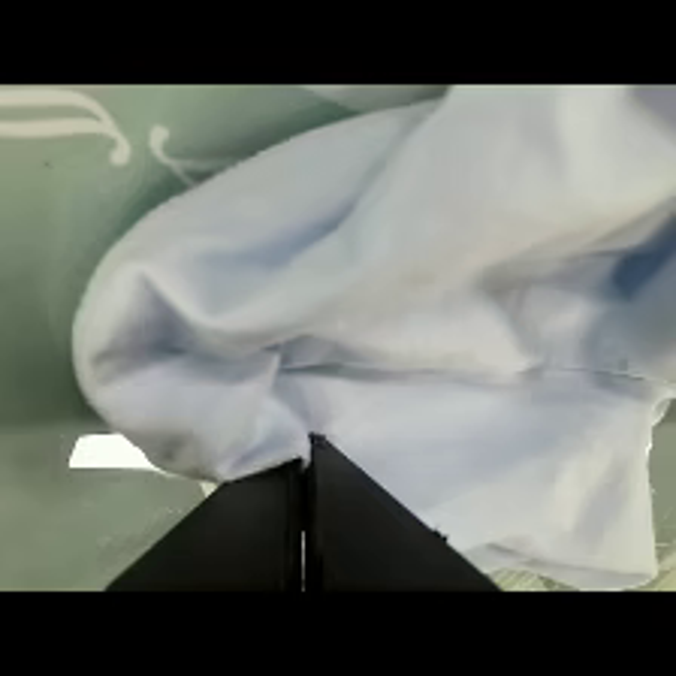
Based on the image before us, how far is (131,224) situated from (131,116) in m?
0.019

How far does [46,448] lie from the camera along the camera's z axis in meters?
0.144

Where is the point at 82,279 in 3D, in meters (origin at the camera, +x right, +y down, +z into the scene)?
(-0.042, -0.013, 0.130)

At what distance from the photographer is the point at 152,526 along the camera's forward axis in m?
0.171

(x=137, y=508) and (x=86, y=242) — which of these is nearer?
(x=86, y=242)

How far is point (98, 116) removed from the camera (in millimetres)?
117

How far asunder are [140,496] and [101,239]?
0.064 meters

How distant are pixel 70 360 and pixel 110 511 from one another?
1.67 inches

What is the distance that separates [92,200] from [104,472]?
61 mm

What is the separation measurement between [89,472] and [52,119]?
0.074m

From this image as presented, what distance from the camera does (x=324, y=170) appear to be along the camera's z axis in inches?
5.14

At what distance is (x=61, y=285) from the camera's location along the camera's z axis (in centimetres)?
12.8

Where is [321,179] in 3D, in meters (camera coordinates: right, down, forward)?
(0.001, -0.031, 0.130)

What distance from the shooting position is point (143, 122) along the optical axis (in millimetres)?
121

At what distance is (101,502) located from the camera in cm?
15.9

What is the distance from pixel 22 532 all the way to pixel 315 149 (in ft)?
0.325

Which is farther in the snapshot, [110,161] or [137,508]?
[137,508]

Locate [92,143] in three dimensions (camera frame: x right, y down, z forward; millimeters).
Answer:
(-36, -34, 118)

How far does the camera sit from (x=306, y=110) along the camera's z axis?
0.135 meters

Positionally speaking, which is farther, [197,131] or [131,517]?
[131,517]

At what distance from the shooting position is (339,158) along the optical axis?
0.433 feet
